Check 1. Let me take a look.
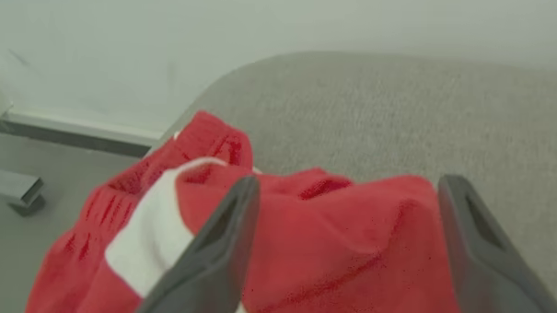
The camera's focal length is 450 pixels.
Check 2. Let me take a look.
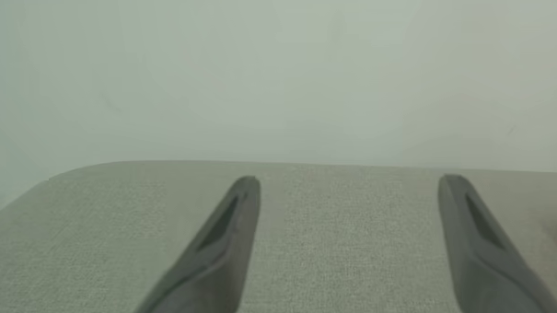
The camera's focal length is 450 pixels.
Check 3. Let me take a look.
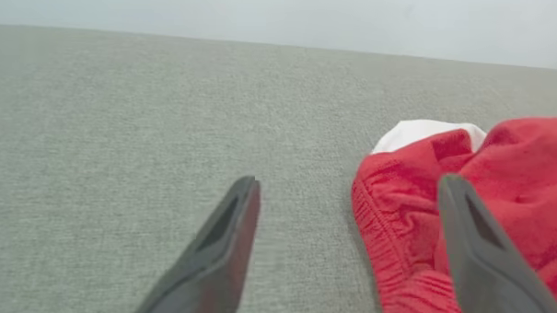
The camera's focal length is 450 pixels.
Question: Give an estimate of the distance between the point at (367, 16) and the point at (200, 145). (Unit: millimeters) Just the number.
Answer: 401

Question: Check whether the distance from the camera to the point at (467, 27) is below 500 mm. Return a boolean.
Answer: False

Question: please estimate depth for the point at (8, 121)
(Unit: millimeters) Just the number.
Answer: 287

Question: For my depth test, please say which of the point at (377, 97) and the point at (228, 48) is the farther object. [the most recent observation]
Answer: point at (228, 48)

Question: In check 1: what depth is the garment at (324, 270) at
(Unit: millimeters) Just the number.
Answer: 118

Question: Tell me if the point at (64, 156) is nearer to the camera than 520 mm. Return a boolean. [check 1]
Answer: False

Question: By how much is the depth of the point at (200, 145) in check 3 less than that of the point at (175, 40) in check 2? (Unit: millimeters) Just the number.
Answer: 359

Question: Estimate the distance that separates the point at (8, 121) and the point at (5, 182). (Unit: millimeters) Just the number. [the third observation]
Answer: 60

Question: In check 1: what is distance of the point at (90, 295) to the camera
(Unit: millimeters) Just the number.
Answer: 143

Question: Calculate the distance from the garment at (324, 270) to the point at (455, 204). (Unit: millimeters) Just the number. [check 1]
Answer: 42

